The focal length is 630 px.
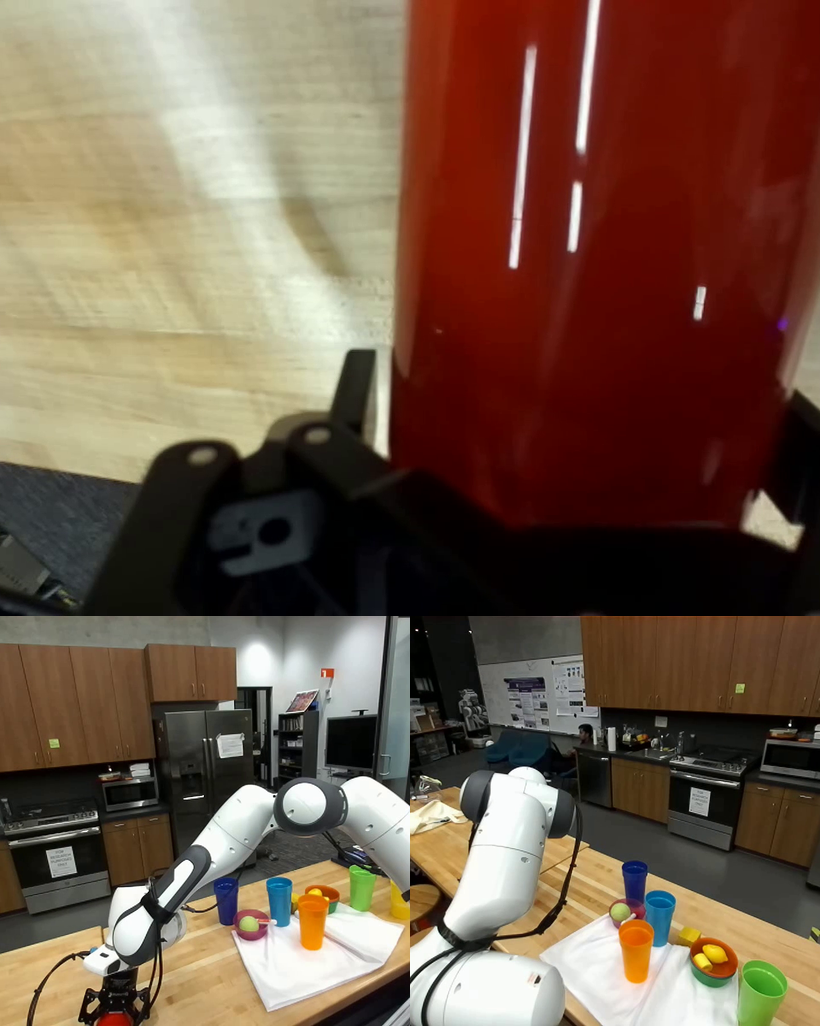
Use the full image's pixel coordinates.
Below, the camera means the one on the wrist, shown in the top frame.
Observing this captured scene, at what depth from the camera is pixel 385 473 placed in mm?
106

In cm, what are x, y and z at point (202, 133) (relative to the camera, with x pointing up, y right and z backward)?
(4.5, -5.3, -16.5)

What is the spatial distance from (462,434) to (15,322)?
0.21 metres

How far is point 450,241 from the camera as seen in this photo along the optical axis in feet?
0.33

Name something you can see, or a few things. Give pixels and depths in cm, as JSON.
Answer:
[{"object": "cylinder", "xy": [617, 239], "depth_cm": 8.9}]

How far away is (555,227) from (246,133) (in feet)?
0.33

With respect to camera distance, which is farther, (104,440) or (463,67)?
(104,440)

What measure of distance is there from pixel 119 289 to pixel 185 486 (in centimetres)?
13.1

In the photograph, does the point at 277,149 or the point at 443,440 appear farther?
the point at 277,149

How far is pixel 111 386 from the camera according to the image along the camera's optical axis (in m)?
0.25

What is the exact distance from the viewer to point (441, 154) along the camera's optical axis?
9.8 cm

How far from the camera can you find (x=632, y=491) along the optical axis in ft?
0.35

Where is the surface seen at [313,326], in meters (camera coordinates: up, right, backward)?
(-0.005, -0.030, -0.195)

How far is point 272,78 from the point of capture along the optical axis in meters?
0.15

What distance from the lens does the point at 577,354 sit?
0.10 metres

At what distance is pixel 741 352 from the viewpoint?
97 mm

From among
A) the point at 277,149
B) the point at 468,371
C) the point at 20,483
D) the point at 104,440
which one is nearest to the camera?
the point at 468,371

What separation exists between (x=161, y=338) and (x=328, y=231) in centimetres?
8.8
